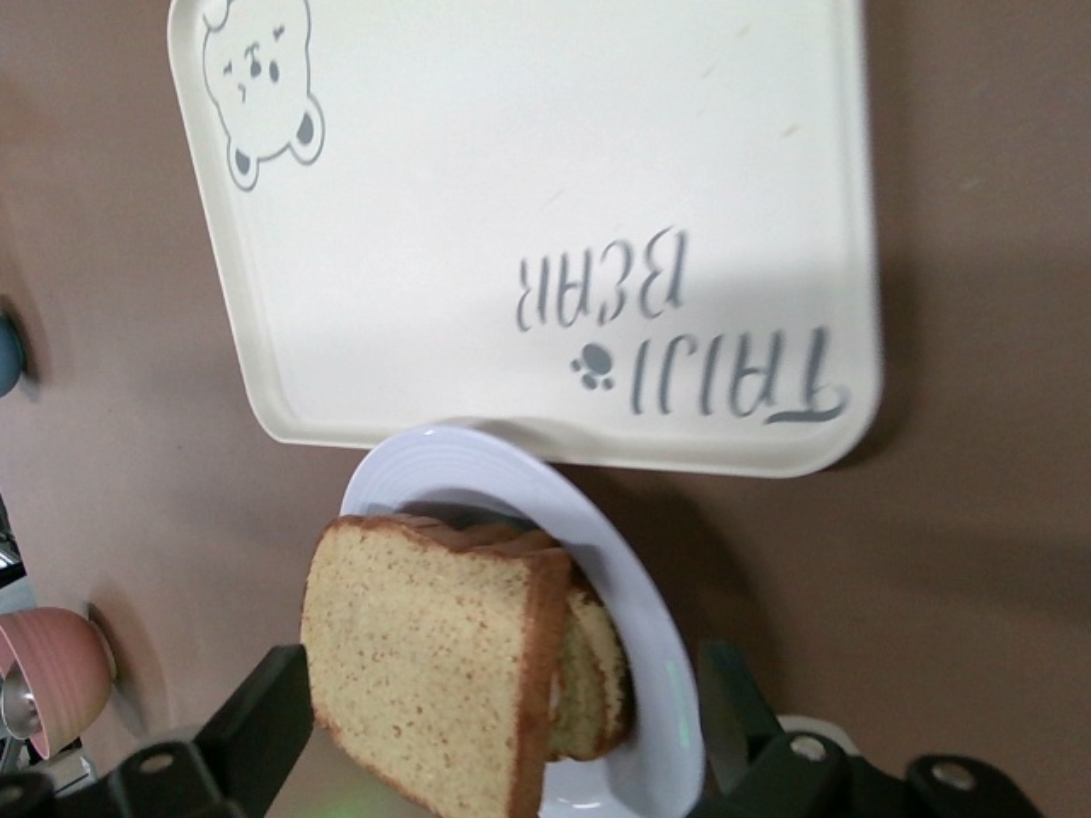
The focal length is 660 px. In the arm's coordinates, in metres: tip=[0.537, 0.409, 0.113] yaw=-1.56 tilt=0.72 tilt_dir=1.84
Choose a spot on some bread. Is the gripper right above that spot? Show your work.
Bread: at (435, 656)
Going straight down, the gripper lands at: (713, 502)
Gap right in the picture ≈ -0.083 m
Gap up in the picture ≈ -0.066 m
Picture right, in the arm's axes = (cos(yaw), sin(yaw)) = (cos(-1.56), sin(-1.56)) = (0.011, -1.000)
Picture up, in the arm's axes = (-sin(yaw), cos(yaw)) = (1.000, 0.011)
Move = gap right · picture right + gap up · picture up = -0.083 · (0.011, -1.000) + (-0.066) · (1.000, 0.011) = (-0.067, 0.082) m
Target = tip + move = (0.537, 0.409) + (-0.067, 0.082) = (0.470, 0.491) m
Distance to move = √((-0.067)² + 0.082²) = 0.106 m
Lined up (within 0.02 m)? 0.106 ≥ 0.02, so no
